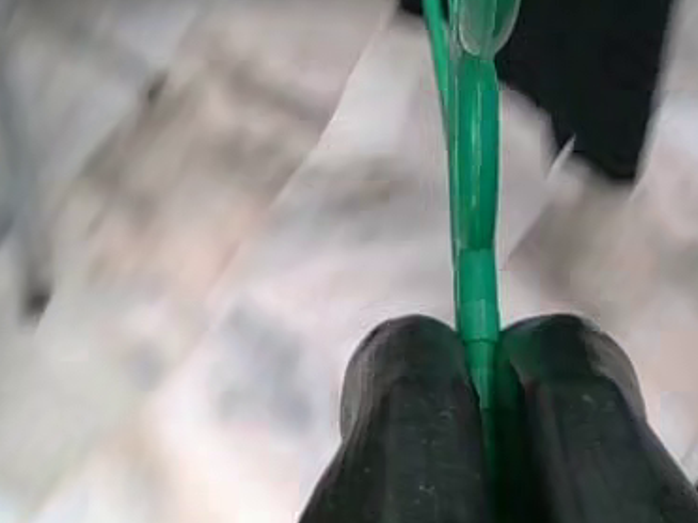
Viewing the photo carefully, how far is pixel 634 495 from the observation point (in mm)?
58

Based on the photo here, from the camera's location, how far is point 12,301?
3.397 feet

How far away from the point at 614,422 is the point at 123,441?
0.898 m

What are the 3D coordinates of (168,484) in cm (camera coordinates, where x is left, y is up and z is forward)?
(19.9, -24.8, 85.8)

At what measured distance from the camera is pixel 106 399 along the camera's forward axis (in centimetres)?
93.0

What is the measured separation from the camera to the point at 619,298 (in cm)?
94.2

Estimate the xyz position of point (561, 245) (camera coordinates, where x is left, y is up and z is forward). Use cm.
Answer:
(-28.5, 2.1, 100.3)

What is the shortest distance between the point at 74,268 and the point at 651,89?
763mm

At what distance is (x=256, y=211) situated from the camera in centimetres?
109.8

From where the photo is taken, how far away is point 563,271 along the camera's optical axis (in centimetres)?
97.5

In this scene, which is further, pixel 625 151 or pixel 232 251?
pixel 232 251

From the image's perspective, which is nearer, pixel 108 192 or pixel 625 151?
pixel 625 151

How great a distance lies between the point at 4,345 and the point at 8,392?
71 mm

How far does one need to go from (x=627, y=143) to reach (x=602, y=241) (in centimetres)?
25.0

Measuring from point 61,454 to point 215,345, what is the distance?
211 mm

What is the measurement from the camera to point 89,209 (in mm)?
1132

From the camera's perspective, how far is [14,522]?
33.62 inches

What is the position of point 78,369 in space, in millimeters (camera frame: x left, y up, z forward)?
(328, -133, 960)

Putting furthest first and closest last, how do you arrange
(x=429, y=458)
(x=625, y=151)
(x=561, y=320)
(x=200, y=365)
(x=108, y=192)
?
(x=108, y=192)
(x=200, y=365)
(x=625, y=151)
(x=561, y=320)
(x=429, y=458)

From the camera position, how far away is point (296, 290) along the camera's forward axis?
1000 mm

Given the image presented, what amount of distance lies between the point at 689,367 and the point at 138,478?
25.63 inches

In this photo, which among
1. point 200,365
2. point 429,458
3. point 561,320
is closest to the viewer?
point 429,458

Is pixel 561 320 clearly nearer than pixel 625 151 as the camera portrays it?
Yes
